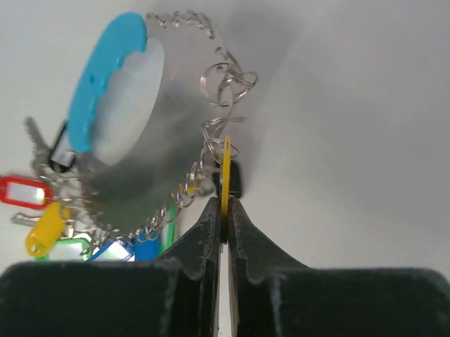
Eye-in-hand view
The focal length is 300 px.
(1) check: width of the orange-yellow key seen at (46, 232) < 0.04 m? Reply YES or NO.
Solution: YES.
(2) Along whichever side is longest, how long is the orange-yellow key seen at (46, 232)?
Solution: That's around 0.045 m.
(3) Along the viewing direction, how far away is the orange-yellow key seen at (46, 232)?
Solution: 0.243 m, roughly.
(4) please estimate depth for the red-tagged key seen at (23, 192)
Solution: Close to 0.249 m.
